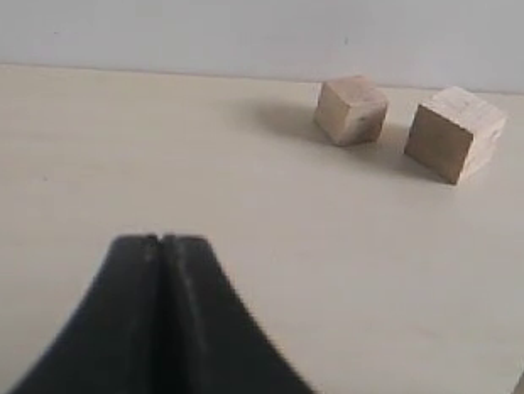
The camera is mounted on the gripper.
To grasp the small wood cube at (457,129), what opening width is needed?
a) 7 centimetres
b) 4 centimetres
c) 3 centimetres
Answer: a)
